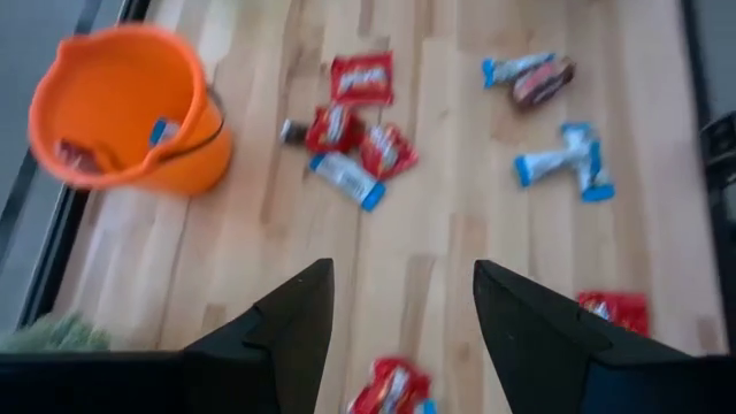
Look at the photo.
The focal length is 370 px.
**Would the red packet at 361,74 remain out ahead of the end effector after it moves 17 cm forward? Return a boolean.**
True

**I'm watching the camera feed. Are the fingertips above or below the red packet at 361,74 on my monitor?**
Below.

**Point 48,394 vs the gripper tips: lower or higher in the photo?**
Lower.

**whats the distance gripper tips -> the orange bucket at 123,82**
Roughly 43.5 cm.

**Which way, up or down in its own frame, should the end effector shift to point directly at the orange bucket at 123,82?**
Up.

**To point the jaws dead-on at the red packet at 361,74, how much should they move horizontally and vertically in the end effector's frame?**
2.4 cm to the left, 5.7 cm up.

